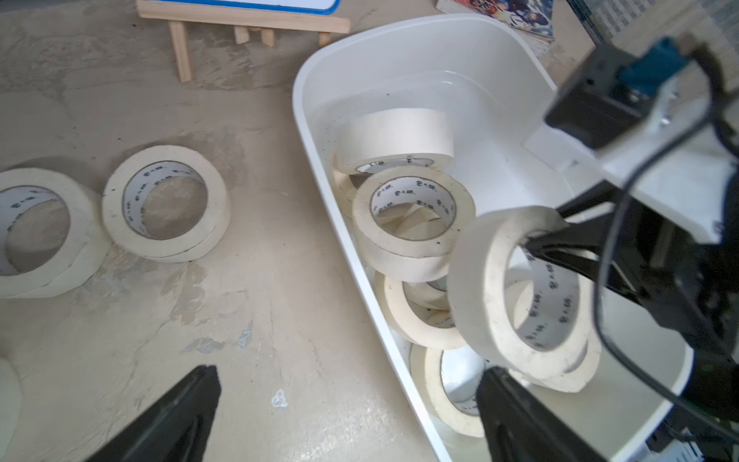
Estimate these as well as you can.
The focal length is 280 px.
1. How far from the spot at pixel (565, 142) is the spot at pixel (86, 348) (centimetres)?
Around 41.5 cm, point to point.
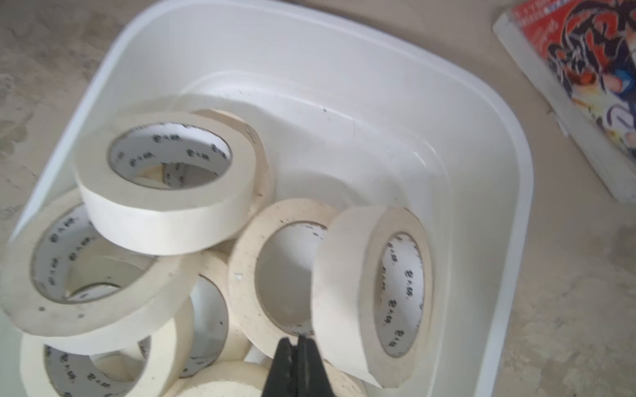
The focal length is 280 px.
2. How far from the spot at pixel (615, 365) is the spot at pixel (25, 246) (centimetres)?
Around 48.3 cm, point to point.
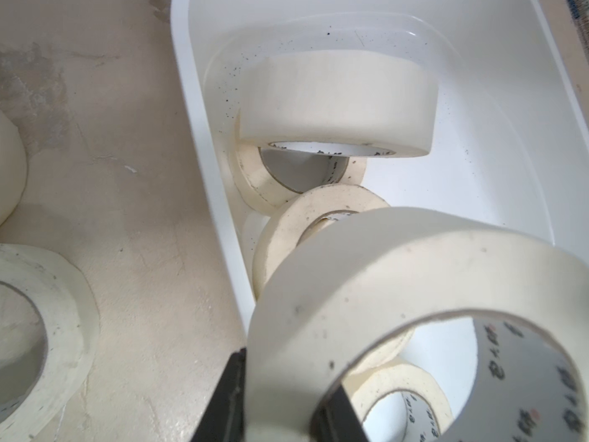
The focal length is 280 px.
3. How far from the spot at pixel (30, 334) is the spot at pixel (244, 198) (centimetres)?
Around 17.1 cm, point to point.
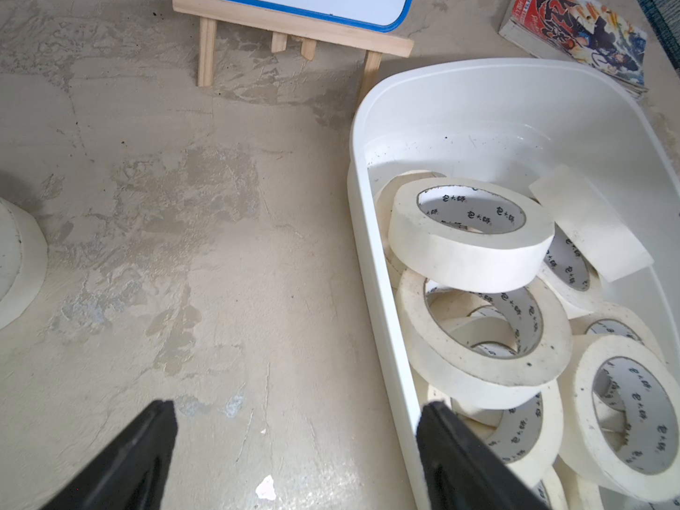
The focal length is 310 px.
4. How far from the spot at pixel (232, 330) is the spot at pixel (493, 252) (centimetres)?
Around 21.9 cm, point to point.
